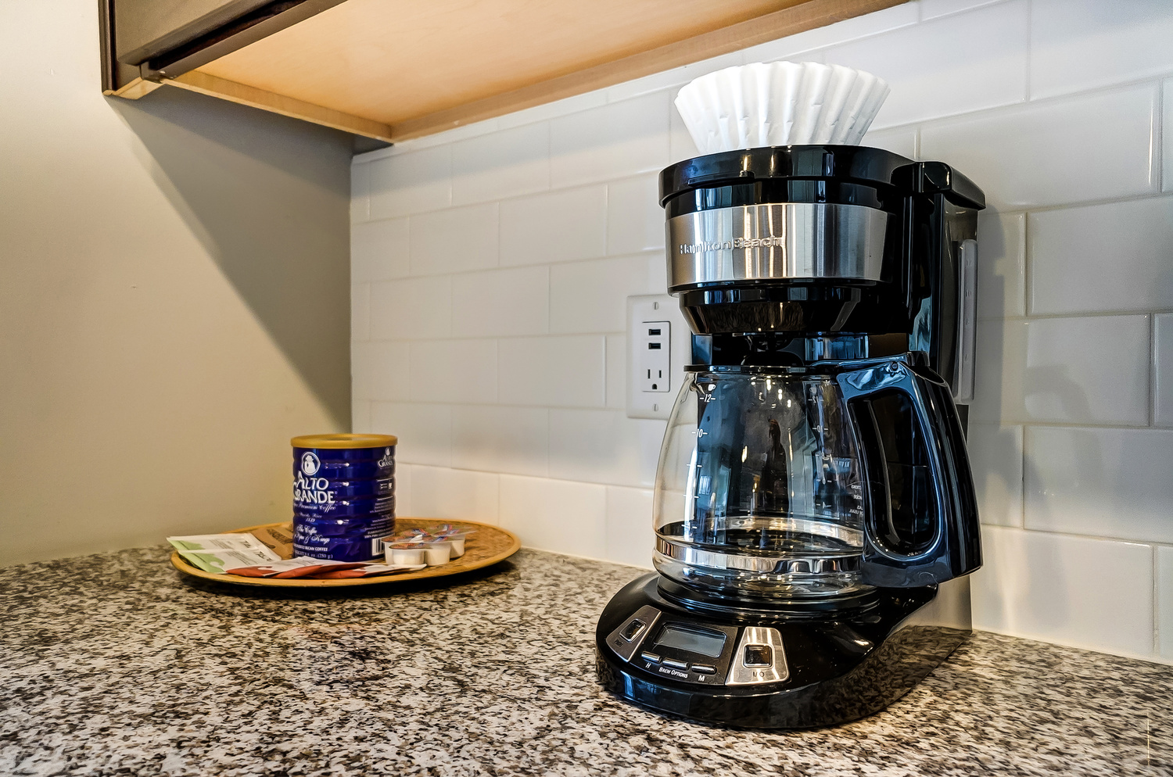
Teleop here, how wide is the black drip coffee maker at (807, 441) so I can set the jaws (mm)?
187 mm
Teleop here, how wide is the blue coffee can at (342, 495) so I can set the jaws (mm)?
110 mm
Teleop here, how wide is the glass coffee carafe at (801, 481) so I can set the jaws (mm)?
193 mm
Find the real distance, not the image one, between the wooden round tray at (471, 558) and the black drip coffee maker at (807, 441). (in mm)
387 mm
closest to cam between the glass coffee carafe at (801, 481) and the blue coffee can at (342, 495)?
The glass coffee carafe
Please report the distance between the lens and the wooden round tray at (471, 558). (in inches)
37.6 in
